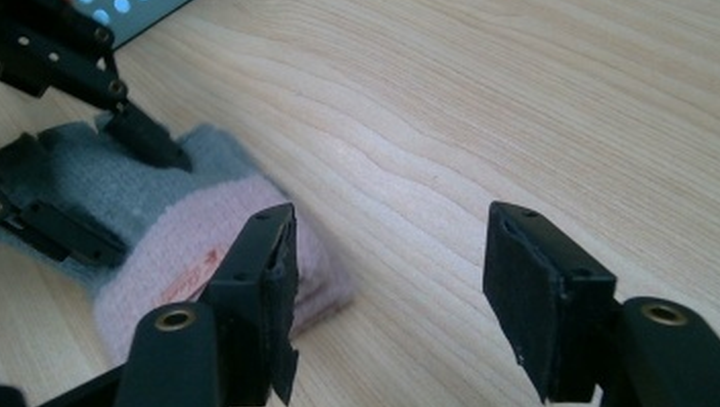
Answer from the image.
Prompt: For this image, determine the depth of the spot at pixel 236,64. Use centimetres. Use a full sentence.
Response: From the lens, the spot at pixel 236,64 is about 26.1 centimetres away.

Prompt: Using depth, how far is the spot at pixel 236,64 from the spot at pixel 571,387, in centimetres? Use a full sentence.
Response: The segment joining the spot at pixel 236,64 and the spot at pixel 571,387 has a length of 24.3 centimetres.

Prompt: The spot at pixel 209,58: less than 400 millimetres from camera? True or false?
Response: true

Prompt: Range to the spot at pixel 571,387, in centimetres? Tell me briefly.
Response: The spot at pixel 571,387 sits 7.3 centimetres from the camera.

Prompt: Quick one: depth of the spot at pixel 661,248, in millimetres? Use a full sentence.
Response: Along the camera's viewing axis, the spot at pixel 661,248 is 171 millimetres out.

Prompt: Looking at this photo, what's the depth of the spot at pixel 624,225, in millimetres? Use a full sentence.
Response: The spot at pixel 624,225 has a depth from the camera of 177 millimetres.

